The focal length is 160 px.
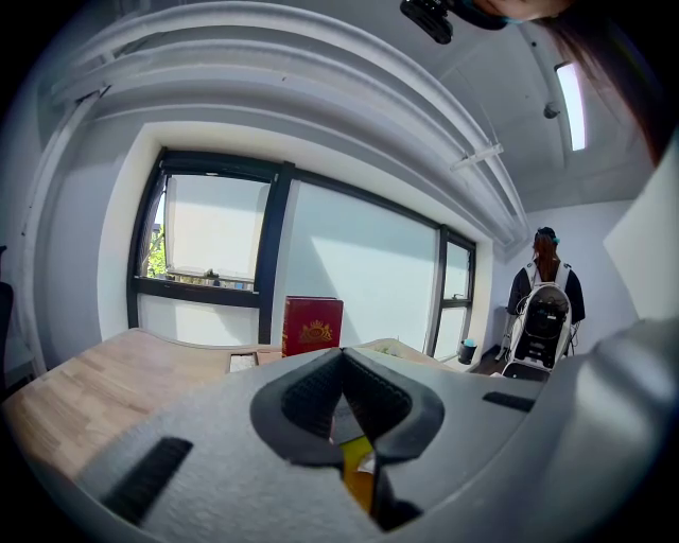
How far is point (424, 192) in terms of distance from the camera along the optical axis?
43.10 inches

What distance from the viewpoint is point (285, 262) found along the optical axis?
103.0cm

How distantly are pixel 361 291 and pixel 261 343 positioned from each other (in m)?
0.815

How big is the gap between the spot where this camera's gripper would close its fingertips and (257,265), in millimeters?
923

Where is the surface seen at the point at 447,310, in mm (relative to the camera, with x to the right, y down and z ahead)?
(1314, 497, 1738)

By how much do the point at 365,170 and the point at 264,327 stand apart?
118.0 centimetres

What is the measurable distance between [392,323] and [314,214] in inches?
46.04

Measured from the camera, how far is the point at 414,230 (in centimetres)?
149.6

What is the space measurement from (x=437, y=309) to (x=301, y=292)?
1.447m

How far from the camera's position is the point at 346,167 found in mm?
937

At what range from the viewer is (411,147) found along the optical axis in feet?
2.986

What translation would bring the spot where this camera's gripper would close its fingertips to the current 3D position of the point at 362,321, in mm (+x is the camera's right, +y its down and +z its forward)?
(171, 380, 1182)

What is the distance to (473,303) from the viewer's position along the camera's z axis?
1898 millimetres

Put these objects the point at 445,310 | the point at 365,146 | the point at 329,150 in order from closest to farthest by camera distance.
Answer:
the point at 329,150
the point at 365,146
the point at 445,310

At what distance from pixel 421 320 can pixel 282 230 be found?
1.612 metres

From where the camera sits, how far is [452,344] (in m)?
1.867

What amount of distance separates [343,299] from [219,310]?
86.5 centimetres

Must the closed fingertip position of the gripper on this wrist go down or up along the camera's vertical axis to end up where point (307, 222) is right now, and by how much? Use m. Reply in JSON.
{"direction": "up", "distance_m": 0.391}

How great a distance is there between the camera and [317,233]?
1.121 metres

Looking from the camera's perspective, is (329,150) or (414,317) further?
(414,317)

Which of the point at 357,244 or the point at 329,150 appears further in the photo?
the point at 357,244

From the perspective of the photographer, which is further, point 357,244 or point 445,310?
point 445,310

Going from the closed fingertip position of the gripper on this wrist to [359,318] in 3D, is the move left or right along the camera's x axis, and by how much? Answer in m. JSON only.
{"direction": "right", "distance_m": 0.143}

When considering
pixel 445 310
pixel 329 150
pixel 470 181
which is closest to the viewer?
pixel 329 150

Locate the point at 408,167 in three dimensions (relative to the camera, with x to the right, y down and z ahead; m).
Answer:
(0.522, -0.792, 1.050)

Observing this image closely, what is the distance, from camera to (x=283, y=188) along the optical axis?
93.5 cm

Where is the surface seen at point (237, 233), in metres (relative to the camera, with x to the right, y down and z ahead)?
(-0.731, -0.257, 1.002)
